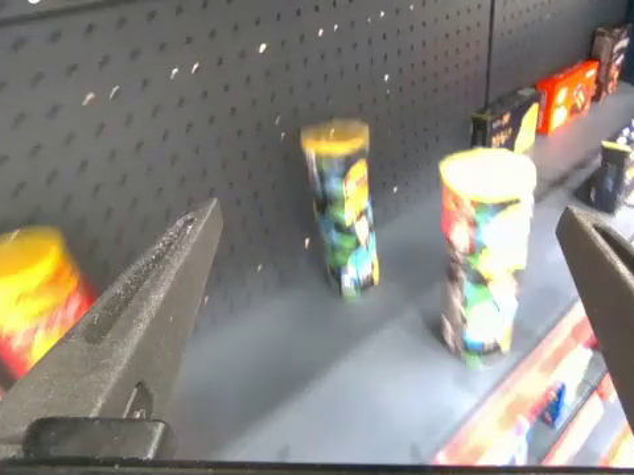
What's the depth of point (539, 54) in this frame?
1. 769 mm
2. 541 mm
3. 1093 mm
1
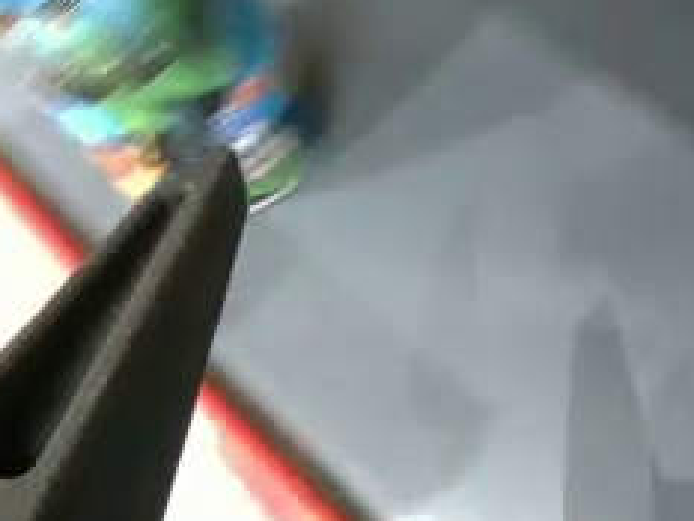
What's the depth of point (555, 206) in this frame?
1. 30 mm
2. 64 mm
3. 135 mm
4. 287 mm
4
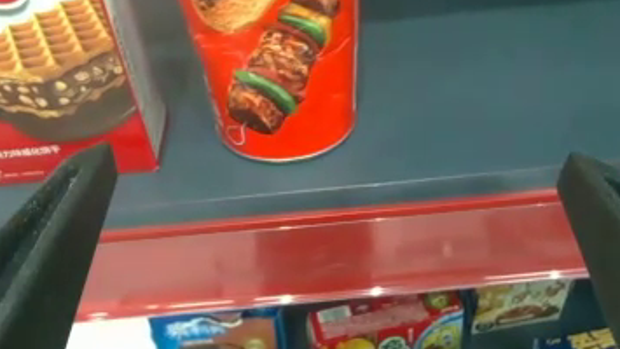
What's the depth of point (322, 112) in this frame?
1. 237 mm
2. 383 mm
1
